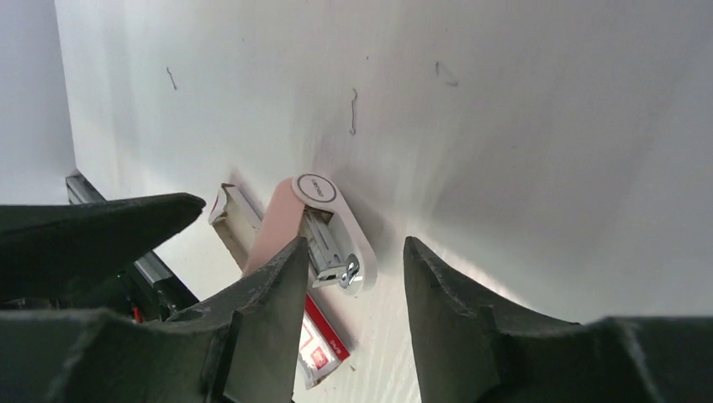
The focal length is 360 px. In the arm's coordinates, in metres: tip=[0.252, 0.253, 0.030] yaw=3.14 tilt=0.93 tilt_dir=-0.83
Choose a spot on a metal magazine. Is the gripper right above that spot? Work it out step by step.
Metal magazine: at (328, 252)
Going straight down, the gripper lands at: (395, 227)
Gap right in the image: about -0.019 m
Gap up in the image: about -0.010 m
Image right, in the arm's axes = (cos(yaw), sin(yaw)) = (cos(3.14), sin(3.14)) = (-1.000, 0.002)
Image up, in the arm's axes = (-sin(yaw), cos(yaw)) = (-0.002, -1.000)
Move = gap right * image right + gap up * image up = -0.019 * (-1.000, 0.002) + (-0.010) * (-0.002, -1.000) = (0.019, 0.010) m
Target = tip + move = (0.252, 0.253) + (0.019, 0.010) = (0.271, 0.263) m
Length of the move = sqrt(0.019^2 + 0.010^2) = 0.021 m
Lined up (within 0.02 m)? 0.021 >= 0.02, so no
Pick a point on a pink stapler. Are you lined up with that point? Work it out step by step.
Pink stapler: at (313, 219)
Going straight down, the gripper lands at: (395, 227)
Gap right in the image: about -0.032 m
Gap up in the image: about 0.002 m
Image right, in the arm's axes = (cos(yaw), sin(yaw)) = (cos(3.14), sin(3.14)) = (-1.000, 0.002)
Image up, in the arm's axes = (-sin(yaw), cos(yaw)) = (-0.002, -1.000)
Move = gap right * image right + gap up * image up = -0.032 * (-1.000, 0.002) + 0.002 * (-0.002, -1.000) = (0.032, -0.002) m
Target = tip + move = (0.252, 0.253) + (0.032, -0.002) = (0.284, 0.251) m
Length of the move = sqrt(0.032^2 + (-0.002)^2) = 0.032 m
Lined up (within 0.02 m)? 0.032 >= 0.02, so no
